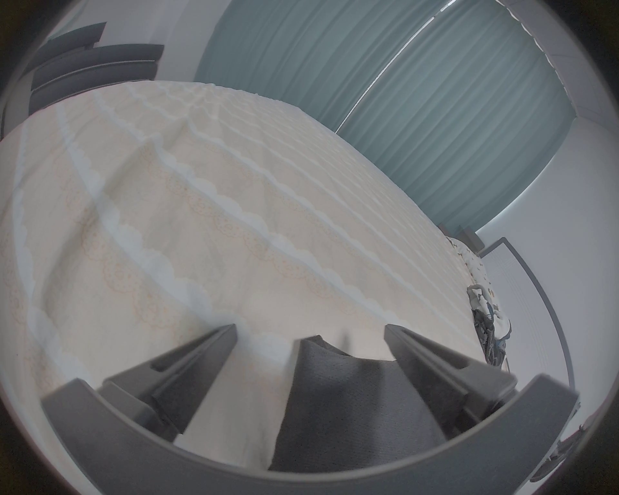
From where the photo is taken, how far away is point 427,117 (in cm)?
91.7

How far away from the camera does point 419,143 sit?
1063mm

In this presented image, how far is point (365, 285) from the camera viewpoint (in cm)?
17.1

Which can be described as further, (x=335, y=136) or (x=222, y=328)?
(x=335, y=136)

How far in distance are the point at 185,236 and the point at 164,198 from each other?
0.039 metres

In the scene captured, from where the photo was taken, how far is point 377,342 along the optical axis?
13.3 cm

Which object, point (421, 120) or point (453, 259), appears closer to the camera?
point (453, 259)

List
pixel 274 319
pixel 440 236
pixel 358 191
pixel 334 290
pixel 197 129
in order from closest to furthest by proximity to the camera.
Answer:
pixel 274 319 → pixel 334 290 → pixel 197 129 → pixel 358 191 → pixel 440 236

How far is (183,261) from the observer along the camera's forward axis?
86 mm

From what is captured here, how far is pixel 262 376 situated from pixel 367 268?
15.5cm

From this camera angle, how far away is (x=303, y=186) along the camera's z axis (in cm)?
22.3

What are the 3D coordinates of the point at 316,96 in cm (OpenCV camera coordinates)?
(5.7, -121.6, 105.5)

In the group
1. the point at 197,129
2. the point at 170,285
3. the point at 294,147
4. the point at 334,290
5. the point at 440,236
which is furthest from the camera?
the point at 440,236

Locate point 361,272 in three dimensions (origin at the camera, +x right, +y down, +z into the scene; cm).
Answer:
(5.8, 2.7, 17.9)

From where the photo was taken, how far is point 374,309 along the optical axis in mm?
155

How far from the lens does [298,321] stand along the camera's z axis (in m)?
0.107

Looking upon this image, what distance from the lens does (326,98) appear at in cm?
105.0

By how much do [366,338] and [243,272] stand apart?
0.114 m

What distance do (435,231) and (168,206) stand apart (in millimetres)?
1189

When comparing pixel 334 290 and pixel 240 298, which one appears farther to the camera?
pixel 334 290

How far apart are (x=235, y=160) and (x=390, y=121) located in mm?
1437

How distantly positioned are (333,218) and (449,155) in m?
1.583

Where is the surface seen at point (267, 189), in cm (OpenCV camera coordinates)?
(-4.5, -6.3, 17.3)
